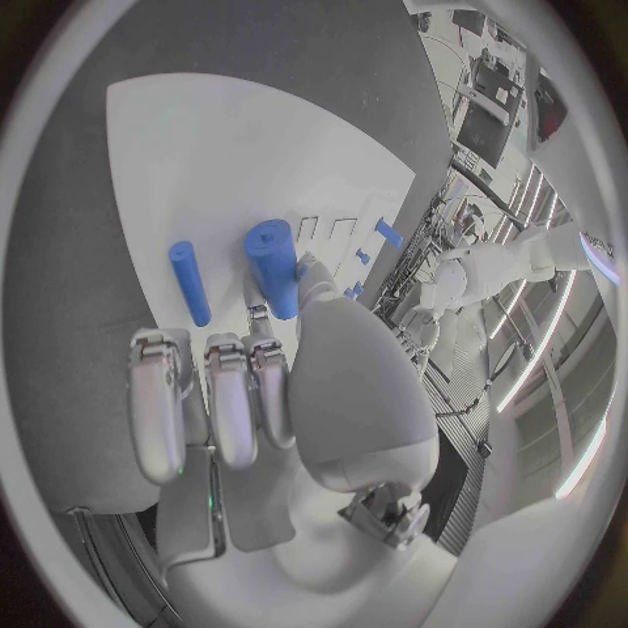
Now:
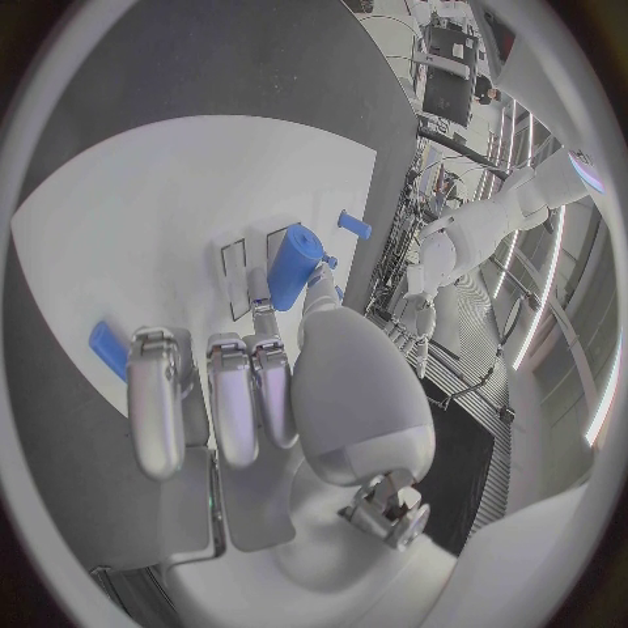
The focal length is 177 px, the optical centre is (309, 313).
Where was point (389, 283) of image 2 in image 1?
[396, 294]
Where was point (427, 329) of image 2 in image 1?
[429, 342]
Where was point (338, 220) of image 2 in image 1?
[376, 224]
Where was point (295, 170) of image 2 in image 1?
[360, 175]
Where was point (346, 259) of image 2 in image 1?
[372, 259]
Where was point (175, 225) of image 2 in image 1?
[275, 184]
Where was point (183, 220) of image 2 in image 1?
[281, 183]
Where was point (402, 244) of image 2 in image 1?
[415, 261]
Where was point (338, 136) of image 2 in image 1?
[392, 155]
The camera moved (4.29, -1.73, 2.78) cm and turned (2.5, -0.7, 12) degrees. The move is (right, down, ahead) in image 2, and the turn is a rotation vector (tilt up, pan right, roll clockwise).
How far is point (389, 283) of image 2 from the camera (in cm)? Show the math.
Same point in image 1: (396, 294)
Lens distortion: too large to triangulate
Depth ~ 82.2 cm
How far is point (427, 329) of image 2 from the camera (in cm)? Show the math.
Same point in image 1: (429, 342)
Lens distortion: too large to triangulate
Depth ~ 32.6 cm
